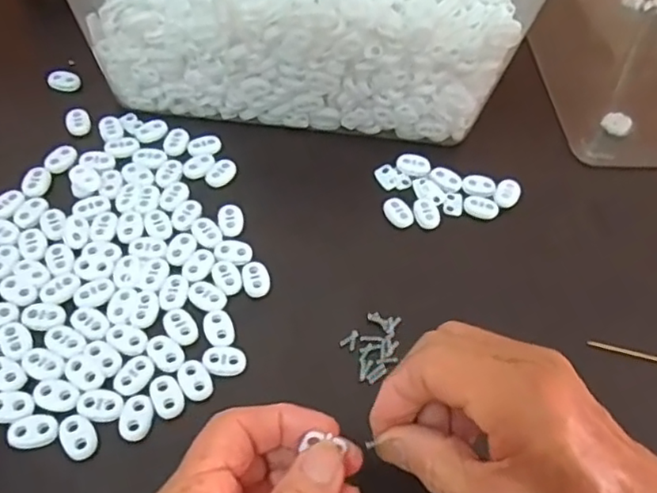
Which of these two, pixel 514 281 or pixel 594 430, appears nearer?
pixel 594 430

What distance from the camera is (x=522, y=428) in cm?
20.2

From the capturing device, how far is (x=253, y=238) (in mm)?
377

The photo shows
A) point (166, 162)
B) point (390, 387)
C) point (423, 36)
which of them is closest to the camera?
point (390, 387)

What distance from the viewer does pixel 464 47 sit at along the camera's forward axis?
14.53 inches

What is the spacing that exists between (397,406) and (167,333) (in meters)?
0.146

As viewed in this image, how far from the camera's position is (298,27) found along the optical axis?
0.362 metres

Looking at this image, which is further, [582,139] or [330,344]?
[582,139]

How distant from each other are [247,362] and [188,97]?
0.651 feet

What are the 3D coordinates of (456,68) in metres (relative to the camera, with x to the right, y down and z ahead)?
(0.079, -0.110, 0.380)

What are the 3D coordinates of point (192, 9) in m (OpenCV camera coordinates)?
(-0.080, -0.139, 0.363)

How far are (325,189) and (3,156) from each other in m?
0.211

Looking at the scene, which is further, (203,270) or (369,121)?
(369,121)

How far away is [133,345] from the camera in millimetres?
328

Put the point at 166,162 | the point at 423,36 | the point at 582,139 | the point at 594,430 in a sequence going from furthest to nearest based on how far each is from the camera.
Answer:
the point at 582,139, the point at 166,162, the point at 423,36, the point at 594,430

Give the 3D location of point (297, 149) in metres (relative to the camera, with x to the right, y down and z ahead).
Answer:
(-0.022, -0.067, 0.427)

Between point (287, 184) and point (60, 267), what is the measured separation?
14.7 cm

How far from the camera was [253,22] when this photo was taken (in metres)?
0.362

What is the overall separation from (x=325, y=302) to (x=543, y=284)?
0.146 m

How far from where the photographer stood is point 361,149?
16.92 inches

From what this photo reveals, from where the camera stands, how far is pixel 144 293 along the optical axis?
1.138 ft

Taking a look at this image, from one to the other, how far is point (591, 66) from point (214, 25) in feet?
0.986

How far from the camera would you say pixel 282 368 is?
331 millimetres
